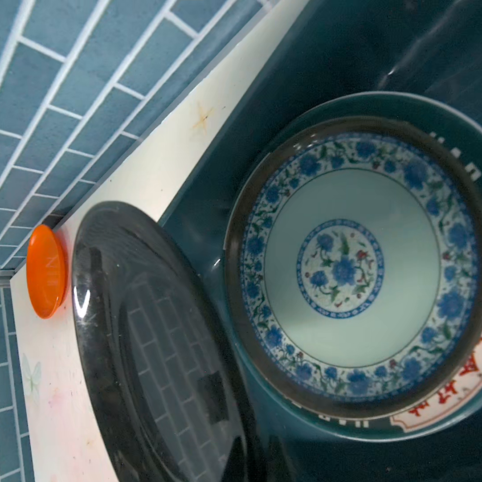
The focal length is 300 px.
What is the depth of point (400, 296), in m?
0.156
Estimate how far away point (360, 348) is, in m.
0.170
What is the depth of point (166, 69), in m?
0.318
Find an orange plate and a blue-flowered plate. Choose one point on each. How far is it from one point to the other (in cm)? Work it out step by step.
Orange plate: at (46, 257), depth ≈ 52.8 cm
Blue-flowered plate: at (360, 251), depth ≈ 16.9 cm
Gap in the image plane ≈ 42.6 cm
Depth gap = 52.8 - 16.9 = 35.9 cm
Total distance = √(gap in the image plane² + depth gap²) = √(42.6² + 35.9²) = 55.7 cm
